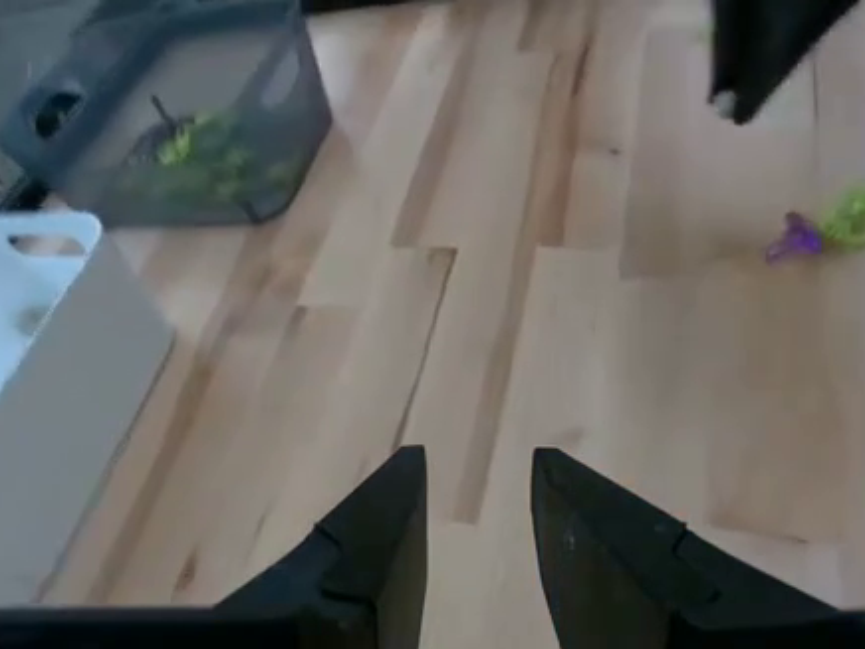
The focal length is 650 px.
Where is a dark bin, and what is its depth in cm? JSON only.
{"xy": [167, 129], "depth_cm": 51.5}
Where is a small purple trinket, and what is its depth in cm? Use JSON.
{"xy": [802, 237], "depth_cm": 29.8}
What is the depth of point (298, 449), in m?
0.312
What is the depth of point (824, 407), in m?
0.254
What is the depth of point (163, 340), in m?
0.369
